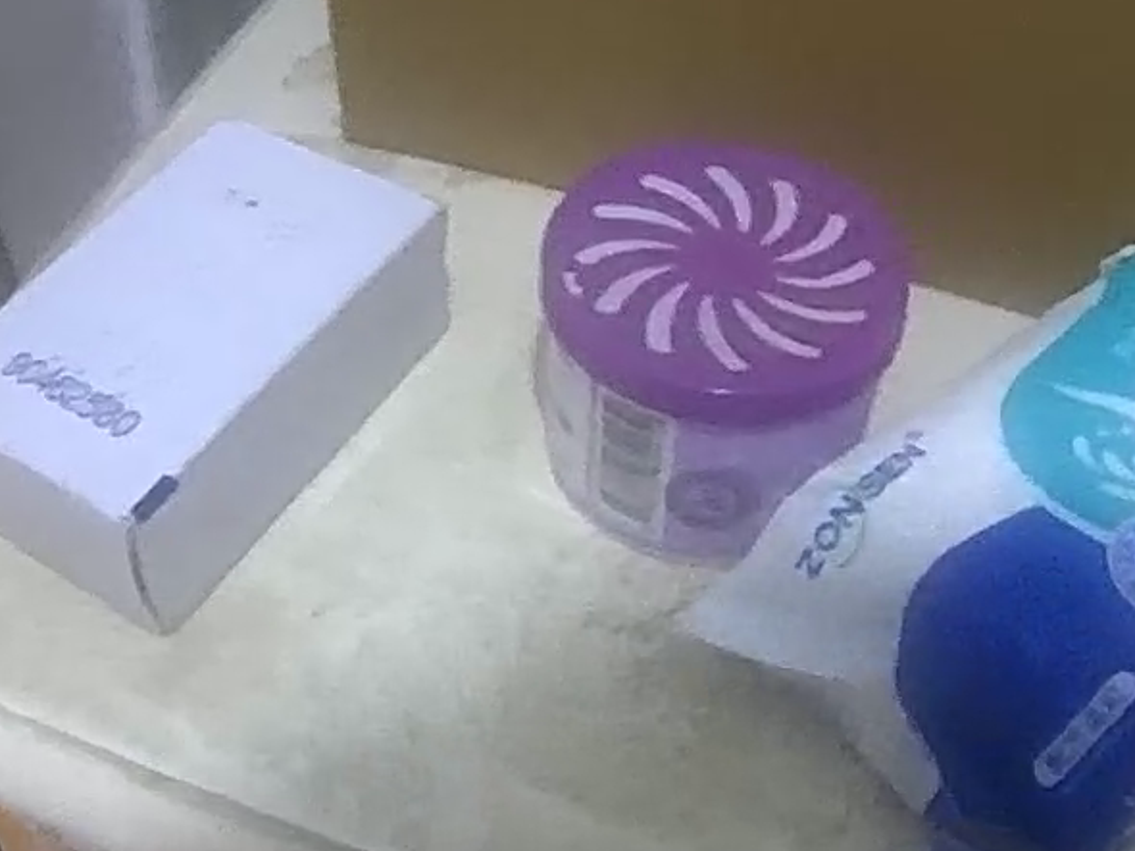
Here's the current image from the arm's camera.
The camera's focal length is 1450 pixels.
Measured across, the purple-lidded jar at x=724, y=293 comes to 6.0 centimetres.
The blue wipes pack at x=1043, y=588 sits 20.4 centimetres from the camera.
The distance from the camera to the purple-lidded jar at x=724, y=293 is 25.2 centimetres.
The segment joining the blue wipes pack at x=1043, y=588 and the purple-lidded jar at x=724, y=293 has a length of 8.1 centimetres.
